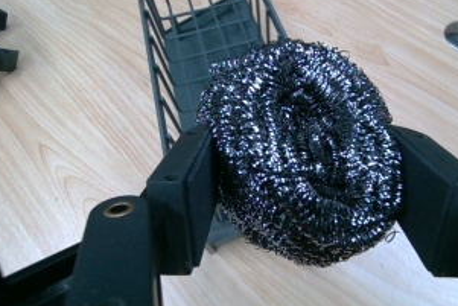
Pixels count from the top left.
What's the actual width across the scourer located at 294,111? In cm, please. 4.8
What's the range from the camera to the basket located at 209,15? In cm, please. 32.8
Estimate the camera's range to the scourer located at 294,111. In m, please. 0.093
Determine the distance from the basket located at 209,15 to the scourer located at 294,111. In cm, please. 27.0
